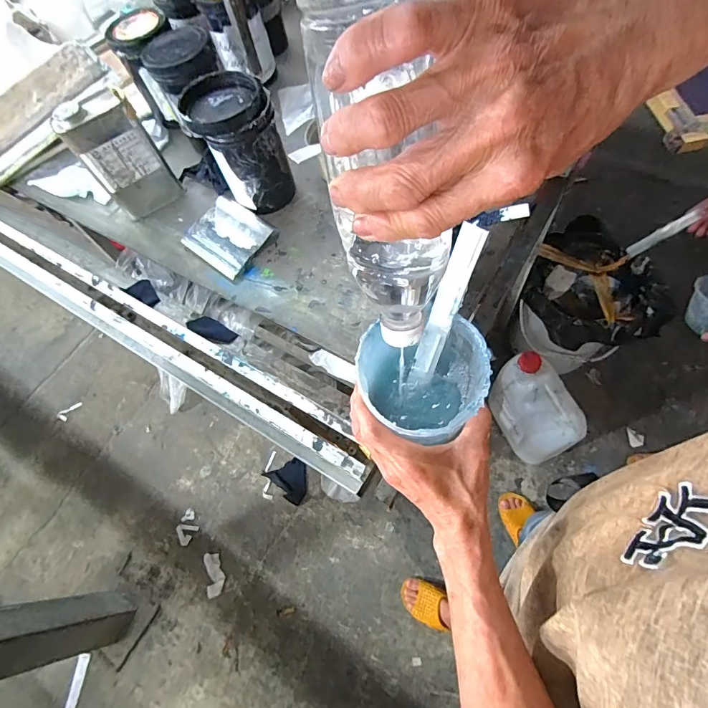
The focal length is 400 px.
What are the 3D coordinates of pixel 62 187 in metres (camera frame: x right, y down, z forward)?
(-0.529, -0.303, 0.736)

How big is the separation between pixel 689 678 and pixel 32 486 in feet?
5.267

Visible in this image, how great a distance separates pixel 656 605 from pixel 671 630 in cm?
1.3

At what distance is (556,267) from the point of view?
1.058 meters

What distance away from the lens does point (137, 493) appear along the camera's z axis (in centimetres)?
124.1

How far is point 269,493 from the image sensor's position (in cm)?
121.2

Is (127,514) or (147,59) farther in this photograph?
(127,514)

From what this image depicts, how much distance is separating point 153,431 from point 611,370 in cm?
146.9

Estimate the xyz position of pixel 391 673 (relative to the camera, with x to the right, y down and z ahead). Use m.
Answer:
(0.093, 0.794, 1.004)

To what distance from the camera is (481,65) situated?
0.472 ft

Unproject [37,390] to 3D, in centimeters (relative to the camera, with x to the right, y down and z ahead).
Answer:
(-103.5, 12.1, 132.5)

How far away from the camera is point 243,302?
60.0 centimetres

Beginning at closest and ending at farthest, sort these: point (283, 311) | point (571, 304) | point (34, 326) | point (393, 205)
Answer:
point (393, 205)
point (283, 311)
point (571, 304)
point (34, 326)

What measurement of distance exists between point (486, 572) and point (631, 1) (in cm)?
34.1

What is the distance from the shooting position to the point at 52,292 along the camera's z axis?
0.618m

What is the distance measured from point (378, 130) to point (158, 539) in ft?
4.359

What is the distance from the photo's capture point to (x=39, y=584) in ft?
3.766

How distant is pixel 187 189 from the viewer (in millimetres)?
707

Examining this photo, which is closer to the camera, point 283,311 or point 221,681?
point 283,311

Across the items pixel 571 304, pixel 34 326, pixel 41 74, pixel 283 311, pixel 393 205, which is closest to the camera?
pixel 393 205

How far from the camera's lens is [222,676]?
1.022 meters

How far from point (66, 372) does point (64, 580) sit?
629mm

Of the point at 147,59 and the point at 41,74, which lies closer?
the point at 147,59
